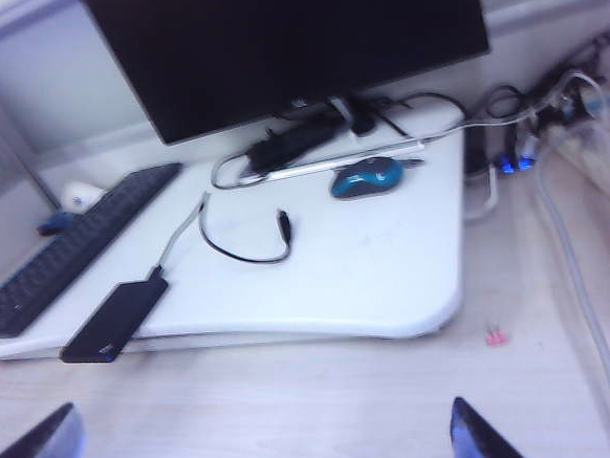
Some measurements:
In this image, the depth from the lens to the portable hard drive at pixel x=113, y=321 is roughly 55.5cm.
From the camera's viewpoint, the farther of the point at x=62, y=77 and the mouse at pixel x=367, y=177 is the point at x=62, y=77.
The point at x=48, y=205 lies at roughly 112.6cm from the camera.
